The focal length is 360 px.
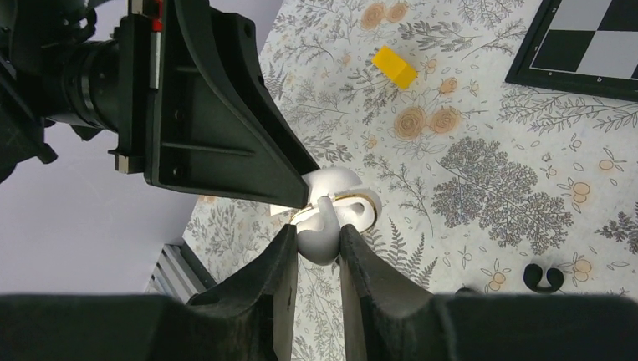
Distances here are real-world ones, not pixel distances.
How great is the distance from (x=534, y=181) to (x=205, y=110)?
271 mm

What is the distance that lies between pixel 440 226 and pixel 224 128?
0.806 ft

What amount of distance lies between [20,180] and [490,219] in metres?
0.66

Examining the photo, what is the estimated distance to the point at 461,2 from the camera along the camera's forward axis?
1.314ft

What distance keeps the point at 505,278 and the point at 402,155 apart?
0.536ft

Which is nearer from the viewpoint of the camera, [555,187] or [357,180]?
[357,180]

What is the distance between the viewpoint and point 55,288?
640 millimetres

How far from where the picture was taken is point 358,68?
48.6 cm

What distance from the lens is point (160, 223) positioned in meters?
0.72

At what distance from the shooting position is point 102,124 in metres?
0.22

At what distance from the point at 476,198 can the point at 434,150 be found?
6.9cm

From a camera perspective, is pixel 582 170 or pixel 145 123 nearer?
pixel 145 123

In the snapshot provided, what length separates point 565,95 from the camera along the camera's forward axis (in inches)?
12.01

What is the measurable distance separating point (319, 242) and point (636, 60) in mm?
282

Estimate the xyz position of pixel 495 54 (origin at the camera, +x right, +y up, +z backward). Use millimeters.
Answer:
(175, 125, -357)

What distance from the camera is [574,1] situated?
300mm

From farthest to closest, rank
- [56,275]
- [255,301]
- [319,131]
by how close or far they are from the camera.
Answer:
[56,275] > [319,131] > [255,301]

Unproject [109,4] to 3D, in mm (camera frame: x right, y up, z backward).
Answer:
(-316, 266, -549)

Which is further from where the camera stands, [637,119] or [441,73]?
[441,73]

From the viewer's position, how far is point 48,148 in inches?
9.25

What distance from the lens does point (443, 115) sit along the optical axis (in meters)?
0.38

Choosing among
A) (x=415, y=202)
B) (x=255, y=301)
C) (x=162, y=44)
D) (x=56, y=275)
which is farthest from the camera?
(x=56, y=275)

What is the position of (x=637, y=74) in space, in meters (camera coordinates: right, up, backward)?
(0.230, 0.076, -0.258)
